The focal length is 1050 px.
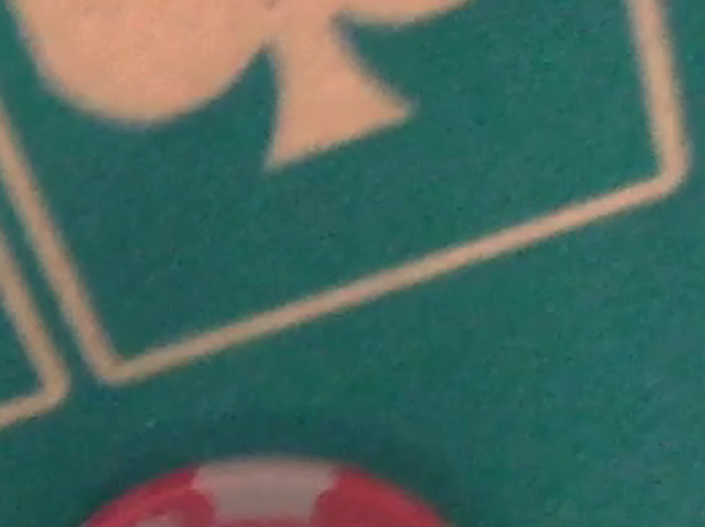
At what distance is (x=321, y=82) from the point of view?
71 mm

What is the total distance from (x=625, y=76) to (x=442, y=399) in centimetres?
2.5

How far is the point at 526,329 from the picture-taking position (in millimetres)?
78

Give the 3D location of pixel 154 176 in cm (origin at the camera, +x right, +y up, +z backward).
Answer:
(-1.3, 0.6, -7.1)

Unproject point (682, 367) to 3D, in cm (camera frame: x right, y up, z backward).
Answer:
(2.4, -0.8, -8.1)

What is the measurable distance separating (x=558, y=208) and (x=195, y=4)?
2.8 cm

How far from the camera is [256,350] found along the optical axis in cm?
7.6

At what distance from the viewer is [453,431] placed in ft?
0.264

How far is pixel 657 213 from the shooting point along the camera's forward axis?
7.7 centimetres

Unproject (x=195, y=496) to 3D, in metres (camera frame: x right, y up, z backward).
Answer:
(-0.012, -0.018, -0.078)

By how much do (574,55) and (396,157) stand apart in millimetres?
13

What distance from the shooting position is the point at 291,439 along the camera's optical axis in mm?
79

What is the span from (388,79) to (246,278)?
0.016 m

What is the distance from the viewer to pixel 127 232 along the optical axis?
72 mm

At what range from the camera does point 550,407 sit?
0.081 meters

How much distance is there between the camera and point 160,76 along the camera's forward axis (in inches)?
2.72
